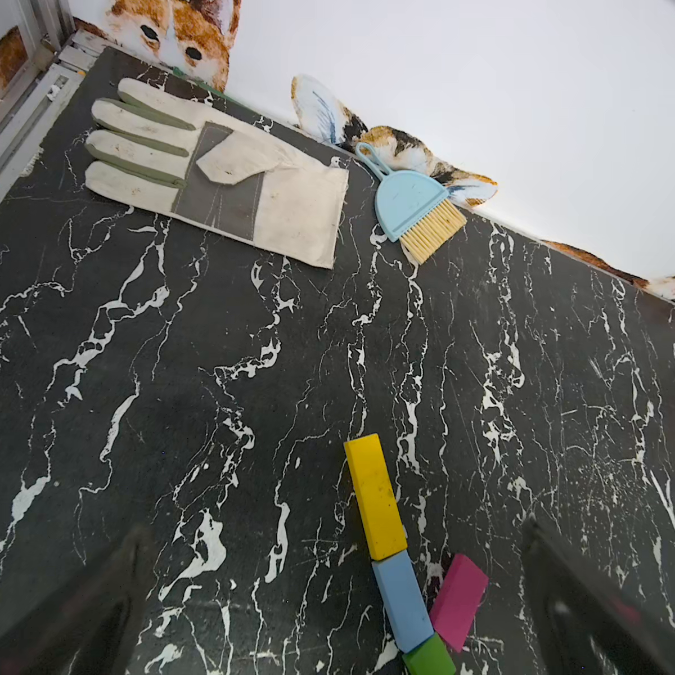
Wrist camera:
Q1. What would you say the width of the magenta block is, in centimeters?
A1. roughly 4 cm

